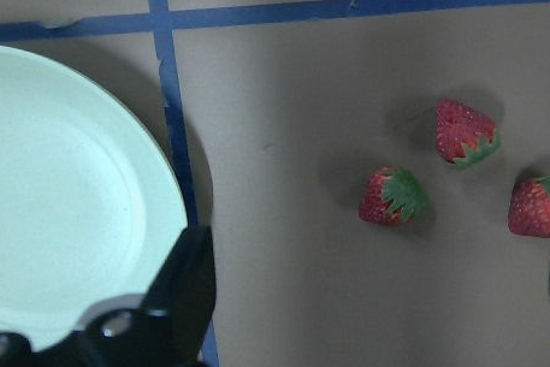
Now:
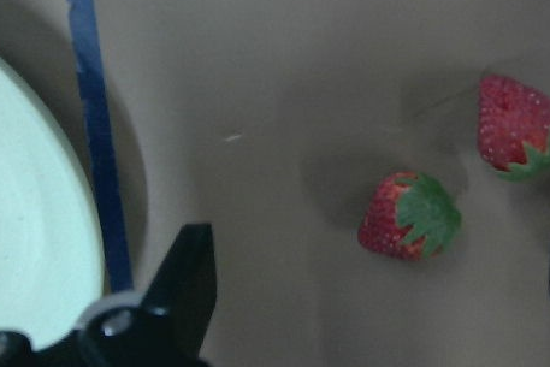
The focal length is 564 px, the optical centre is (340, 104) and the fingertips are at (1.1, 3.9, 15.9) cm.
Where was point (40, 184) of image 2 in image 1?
[140, 185]
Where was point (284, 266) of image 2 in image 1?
[307, 236]
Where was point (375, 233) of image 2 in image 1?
[369, 208]
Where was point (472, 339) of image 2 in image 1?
[441, 285]
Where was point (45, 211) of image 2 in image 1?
[143, 203]
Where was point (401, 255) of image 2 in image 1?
[386, 221]
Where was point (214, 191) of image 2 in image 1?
[258, 186]
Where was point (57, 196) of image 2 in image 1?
[152, 193]
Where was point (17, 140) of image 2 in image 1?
[124, 154]
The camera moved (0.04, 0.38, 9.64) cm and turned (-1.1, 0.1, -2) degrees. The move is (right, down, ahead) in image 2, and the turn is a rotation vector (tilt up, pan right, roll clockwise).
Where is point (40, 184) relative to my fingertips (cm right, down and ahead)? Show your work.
Same point in image 1: (140, 185)
Lens distortion: small
Corrected for the turn = (140, 185) rotated by (1.1, -0.1, 2) degrees = (137, 167)
Disparity in x = 137 - 40 = 97 px
Pixels from centre = 137 - 340 = -203 px
Depth = (focal length × move right - pixels from centre × move ahead) / disparity = (564 × 0.04 - (-203) × 9.64) / 97 = (22.56 - (-1956.92)) / 97 = 1979.48 / 97 = 20.4 cm
Right of the camera = (x - centre x) × depth / focal length = (40 - 340) × 20.4 / 564 = -10.9 cm
Down from the camera = (y - centre y) × depth / focal length = (184 - 104) × 20.4 / 564 = 2.9 cm
From the fingertips = (right, down, depth) - fingertips = (-10.9, 2.9, 20.4) - (1.1, 3.9, 15.9) = (-12.0, -1.0, 4.5) cm
Between the fingers? no
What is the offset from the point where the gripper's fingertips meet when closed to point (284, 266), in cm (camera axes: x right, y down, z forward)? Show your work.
Same point in image 1: (307, 236)
Lens distortion: small
Corrected for the turn = (307, 236) rotated by (1.1, -0.1, 2) degrees = (302, 223)
Disparity in y = 223 - 266 = -43 px
Pixels from centre = 223 - 104 = 119 px
Depth = (focal length × move down - pixels from centre × move ahead) / disparity = (564 × 0.38 - 119 × 9.64) / (-43) = (214.32 - 1147.16) / (-43) = -932.84 / (-43) = 21.7 cm
Right of the camera = (x - centre x) × depth / focal length = (284 - 340) × 21.7 / 564 = -2.2 cm
Down from the camera = (y - centre y) × depth / focal length = (266 - 104) × 21.7 / 564 = 6.2 cm
From the fingertips = (right, down, depth) - fingertips = (-2.2, 6.2, 21.7) - (1.1, 3.9, 15.9) = (-3.3, 2.3, 5.8) cm
Between the fingers? no
